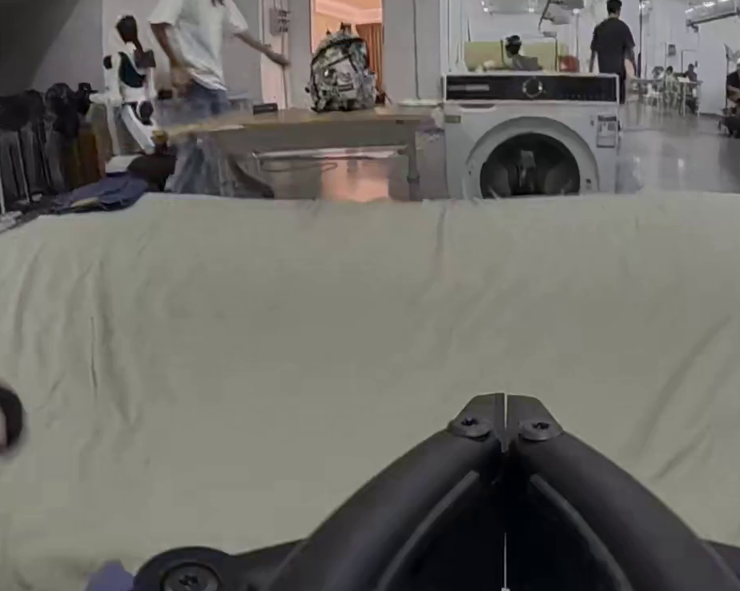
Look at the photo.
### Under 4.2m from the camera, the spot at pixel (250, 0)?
nope

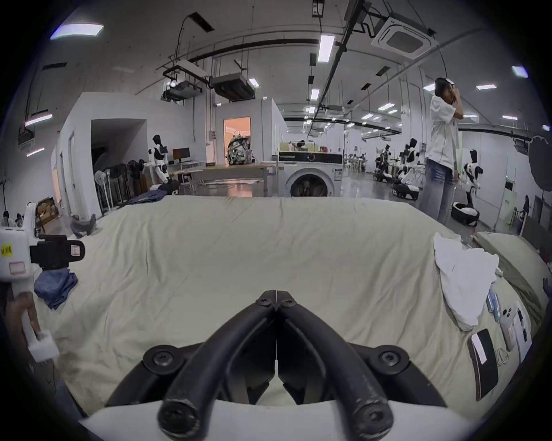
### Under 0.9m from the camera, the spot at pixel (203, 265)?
yep

